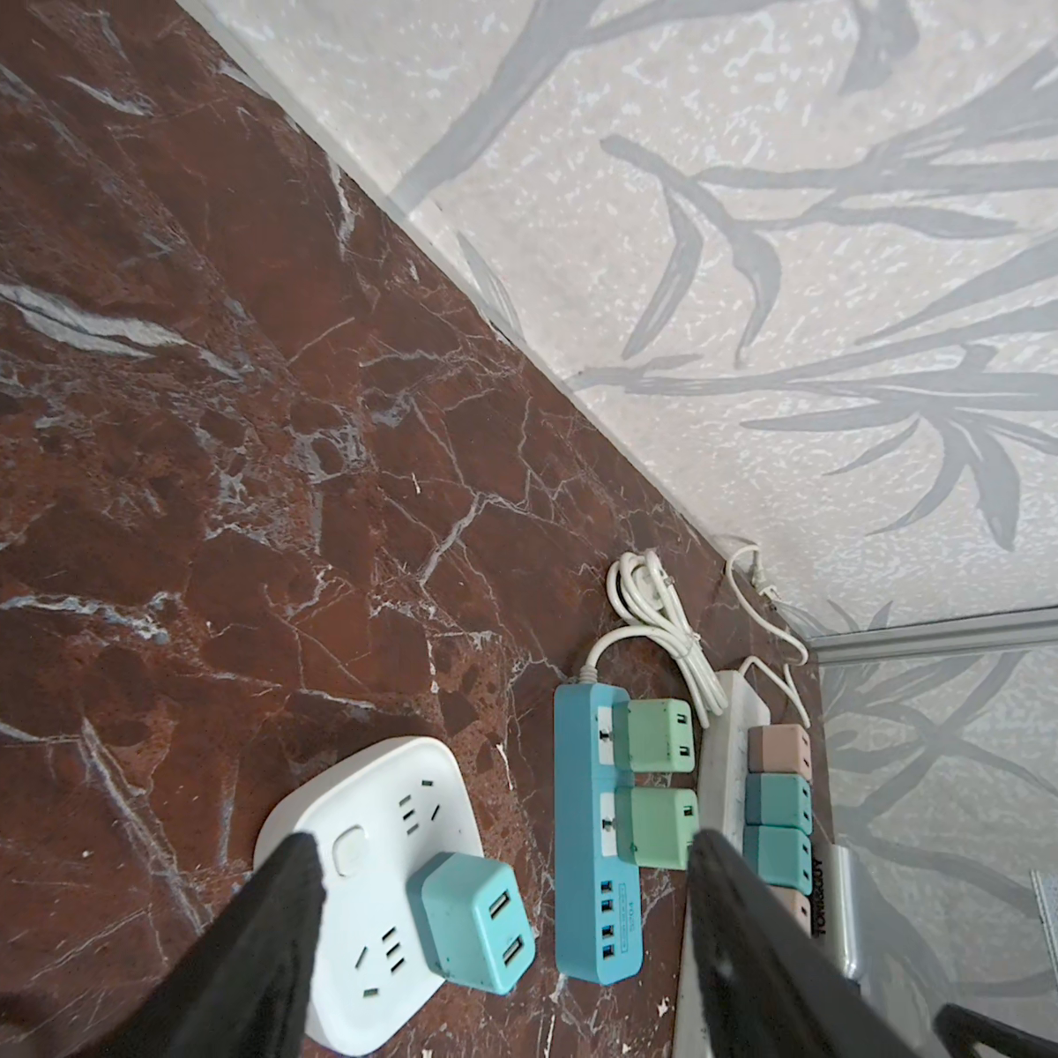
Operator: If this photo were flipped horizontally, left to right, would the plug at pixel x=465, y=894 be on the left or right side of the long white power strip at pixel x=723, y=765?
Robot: right
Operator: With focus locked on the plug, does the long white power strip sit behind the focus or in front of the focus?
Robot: behind the focus
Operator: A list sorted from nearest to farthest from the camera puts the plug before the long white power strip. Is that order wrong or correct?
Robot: correct
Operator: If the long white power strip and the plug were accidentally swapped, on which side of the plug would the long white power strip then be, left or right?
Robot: left
